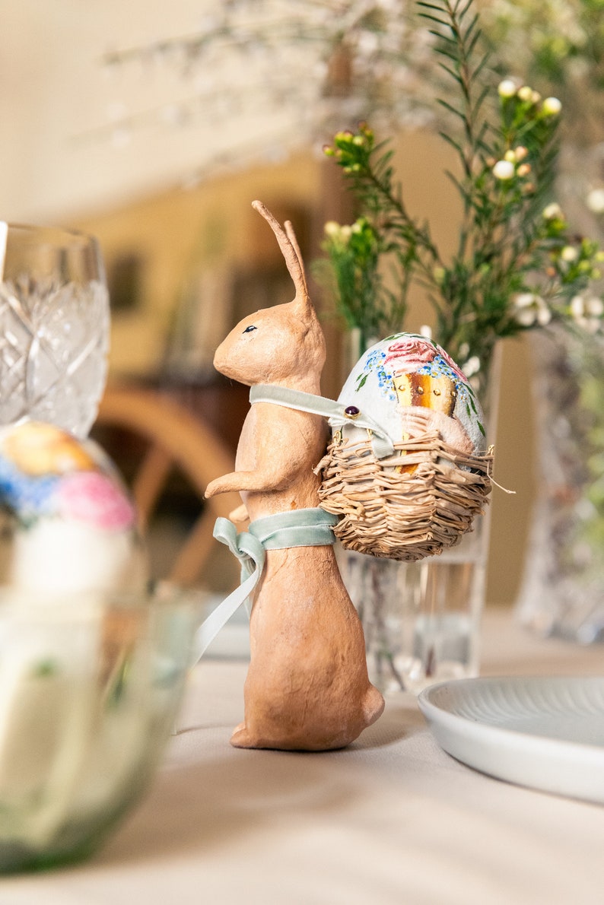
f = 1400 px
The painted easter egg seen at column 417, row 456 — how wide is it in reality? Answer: Around 5.1cm.
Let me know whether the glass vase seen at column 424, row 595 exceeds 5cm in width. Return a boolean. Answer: True
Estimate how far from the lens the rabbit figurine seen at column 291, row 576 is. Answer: Around 45.7cm.
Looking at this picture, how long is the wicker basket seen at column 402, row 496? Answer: Around 5.3cm.
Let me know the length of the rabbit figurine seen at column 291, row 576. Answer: Around 18.0cm.
